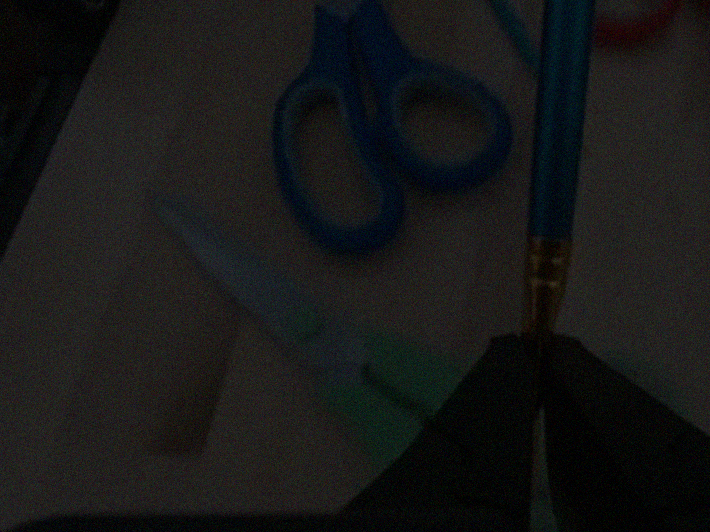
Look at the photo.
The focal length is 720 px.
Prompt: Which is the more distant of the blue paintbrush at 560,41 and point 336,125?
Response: Point 336,125

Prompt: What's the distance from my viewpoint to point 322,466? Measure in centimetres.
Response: 20.3 cm

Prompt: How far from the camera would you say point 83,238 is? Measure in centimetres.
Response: 25.5 cm

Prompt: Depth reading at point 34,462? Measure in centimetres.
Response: 22.6 cm

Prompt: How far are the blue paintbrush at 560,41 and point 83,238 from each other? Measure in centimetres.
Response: 20.3 cm

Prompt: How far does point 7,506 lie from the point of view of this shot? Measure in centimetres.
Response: 22.2 cm

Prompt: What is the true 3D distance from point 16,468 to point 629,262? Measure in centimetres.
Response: 18.9 cm

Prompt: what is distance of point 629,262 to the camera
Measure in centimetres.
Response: 20.3 cm

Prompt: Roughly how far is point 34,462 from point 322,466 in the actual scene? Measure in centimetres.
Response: 8.7 cm

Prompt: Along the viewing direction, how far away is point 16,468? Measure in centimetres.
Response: 22.6 cm

